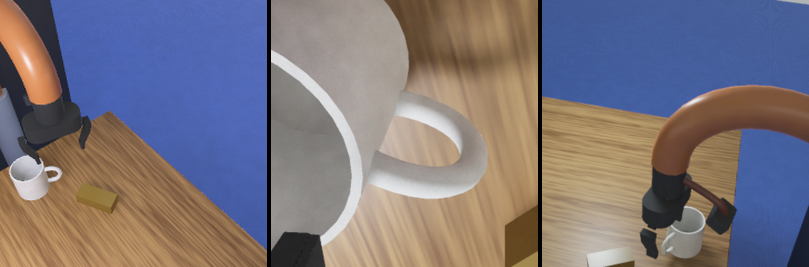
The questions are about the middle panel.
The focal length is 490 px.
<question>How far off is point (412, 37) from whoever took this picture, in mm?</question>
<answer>194</answer>
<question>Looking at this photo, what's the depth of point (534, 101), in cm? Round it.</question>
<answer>20</answer>
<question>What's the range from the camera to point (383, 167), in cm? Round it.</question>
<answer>15</answer>
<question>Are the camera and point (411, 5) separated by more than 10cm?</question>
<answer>yes</answer>
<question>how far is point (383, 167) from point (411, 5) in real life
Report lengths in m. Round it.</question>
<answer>0.07</answer>
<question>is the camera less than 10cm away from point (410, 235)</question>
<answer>no</answer>
